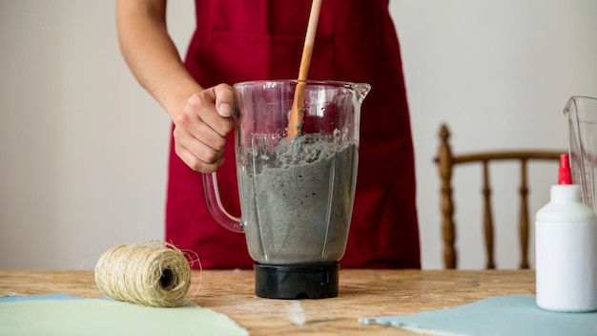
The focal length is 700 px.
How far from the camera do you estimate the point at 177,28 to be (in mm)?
2396

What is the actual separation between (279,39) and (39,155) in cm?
146

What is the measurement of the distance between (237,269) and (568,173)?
2.03ft

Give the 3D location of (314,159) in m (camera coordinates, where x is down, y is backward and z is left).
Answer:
(-0.01, -0.76, -0.02)

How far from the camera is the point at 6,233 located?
91.3 inches

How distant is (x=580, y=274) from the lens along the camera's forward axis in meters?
0.66

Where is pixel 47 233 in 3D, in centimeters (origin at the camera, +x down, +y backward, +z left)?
(22, -234, 84)

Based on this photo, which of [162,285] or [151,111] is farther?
[151,111]

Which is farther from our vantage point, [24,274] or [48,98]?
[48,98]

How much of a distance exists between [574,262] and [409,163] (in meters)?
0.57

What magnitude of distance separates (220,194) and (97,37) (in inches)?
55.7

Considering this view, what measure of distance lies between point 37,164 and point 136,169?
0.33 metres

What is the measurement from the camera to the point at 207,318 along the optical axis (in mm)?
652

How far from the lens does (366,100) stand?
1190 mm

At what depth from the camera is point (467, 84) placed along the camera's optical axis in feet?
8.02

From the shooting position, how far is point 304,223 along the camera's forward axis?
763 millimetres

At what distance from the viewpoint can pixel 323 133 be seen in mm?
766

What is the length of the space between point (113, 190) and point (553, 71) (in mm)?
1557

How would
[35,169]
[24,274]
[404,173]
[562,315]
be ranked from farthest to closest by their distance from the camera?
[35,169] > [404,173] > [24,274] > [562,315]

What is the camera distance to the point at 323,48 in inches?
46.3

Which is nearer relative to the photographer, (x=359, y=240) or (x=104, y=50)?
(x=359, y=240)

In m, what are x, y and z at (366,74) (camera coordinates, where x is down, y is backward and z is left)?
(-0.16, -1.20, -0.12)

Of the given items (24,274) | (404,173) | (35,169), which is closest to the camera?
(24,274)
